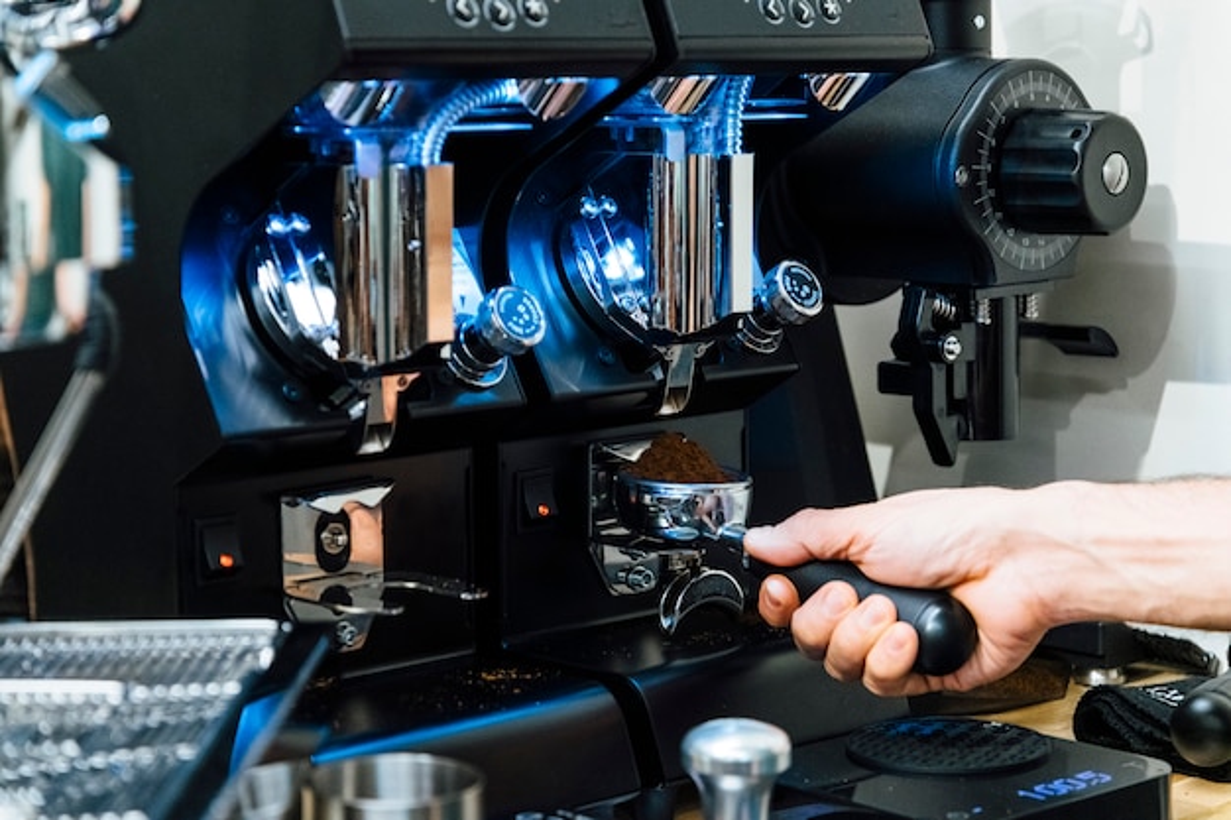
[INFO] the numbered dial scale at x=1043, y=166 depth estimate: 1.81 metres
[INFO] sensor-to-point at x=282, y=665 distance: 1.37 metres
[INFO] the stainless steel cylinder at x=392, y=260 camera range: 1.58 metres
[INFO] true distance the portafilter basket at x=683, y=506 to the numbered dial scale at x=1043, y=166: 0.29 metres
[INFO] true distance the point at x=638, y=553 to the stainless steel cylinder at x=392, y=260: 0.28 metres
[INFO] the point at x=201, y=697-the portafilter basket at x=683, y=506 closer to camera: the point at x=201, y=697
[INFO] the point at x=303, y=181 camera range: 1.61 metres
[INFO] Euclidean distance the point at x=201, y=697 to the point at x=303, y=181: 0.36 metres
